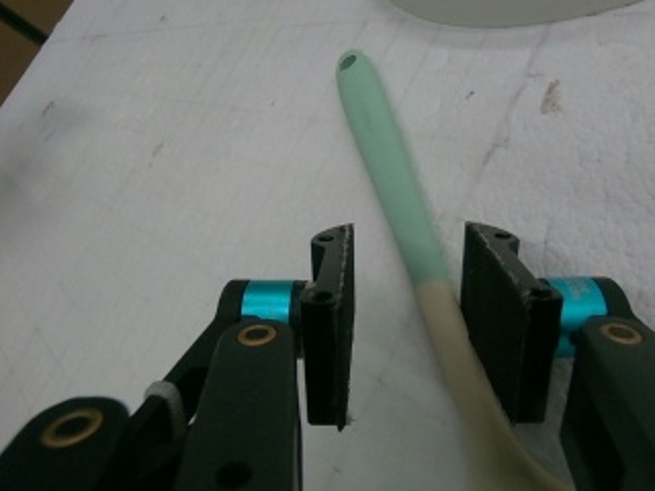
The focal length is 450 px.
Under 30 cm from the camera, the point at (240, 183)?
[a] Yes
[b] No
a
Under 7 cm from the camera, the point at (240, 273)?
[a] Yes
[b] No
b
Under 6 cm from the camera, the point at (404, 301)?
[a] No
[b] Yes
a
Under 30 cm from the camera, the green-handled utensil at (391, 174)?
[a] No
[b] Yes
b
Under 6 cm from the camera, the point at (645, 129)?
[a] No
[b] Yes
a
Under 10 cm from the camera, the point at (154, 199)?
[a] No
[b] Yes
a
